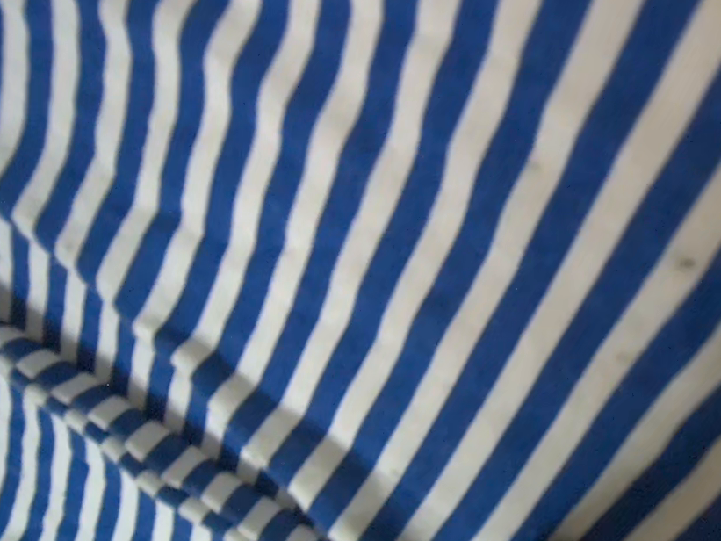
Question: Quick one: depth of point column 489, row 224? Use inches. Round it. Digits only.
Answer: 3

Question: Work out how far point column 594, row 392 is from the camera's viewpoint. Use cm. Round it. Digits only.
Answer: 8

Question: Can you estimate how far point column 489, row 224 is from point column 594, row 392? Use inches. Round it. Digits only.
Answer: 1

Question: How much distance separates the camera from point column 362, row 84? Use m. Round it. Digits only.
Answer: 0.09

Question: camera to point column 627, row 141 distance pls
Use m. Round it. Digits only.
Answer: 0.07

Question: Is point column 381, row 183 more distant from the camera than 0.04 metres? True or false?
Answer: True

